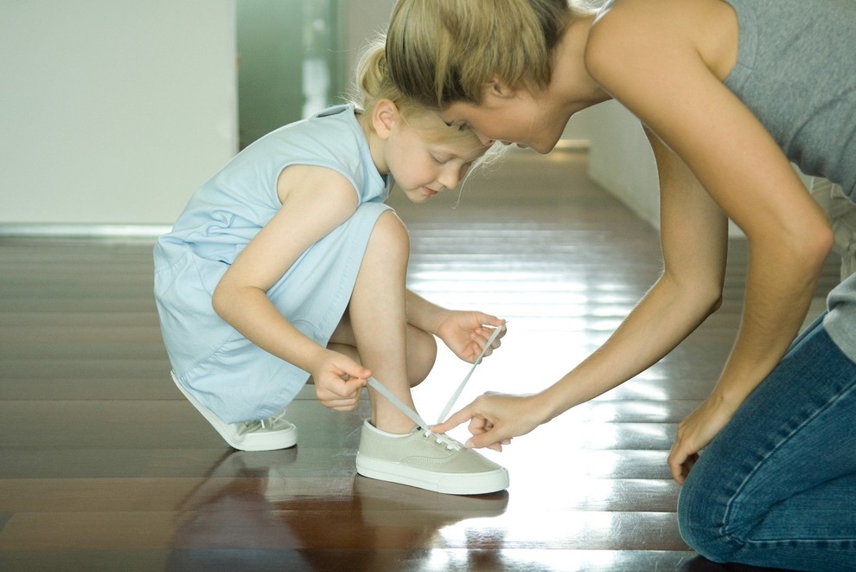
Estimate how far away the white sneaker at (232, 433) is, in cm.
143.8
